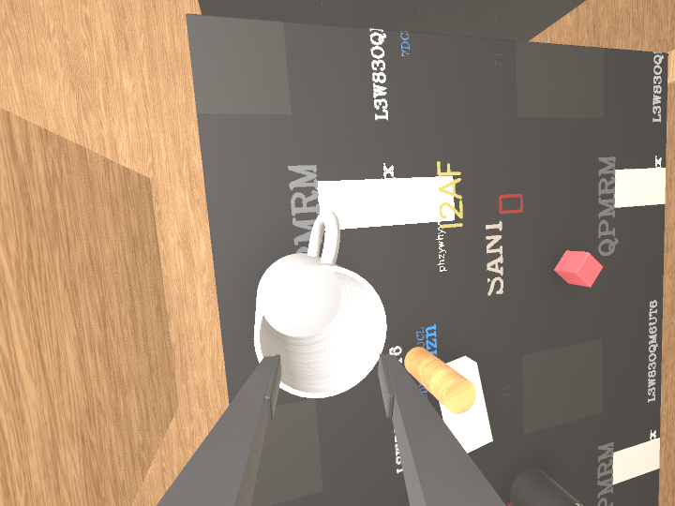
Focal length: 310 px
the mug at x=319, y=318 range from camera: 287 mm.
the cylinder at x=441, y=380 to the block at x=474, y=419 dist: 103 mm.
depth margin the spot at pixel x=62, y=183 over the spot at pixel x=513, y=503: 167 mm.
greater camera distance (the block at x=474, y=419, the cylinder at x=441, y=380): The block.
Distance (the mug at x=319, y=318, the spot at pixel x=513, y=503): 329 mm.
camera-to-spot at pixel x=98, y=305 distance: 602 mm.
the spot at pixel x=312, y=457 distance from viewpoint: 299 mm.
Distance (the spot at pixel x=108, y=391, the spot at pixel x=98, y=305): 170 mm.
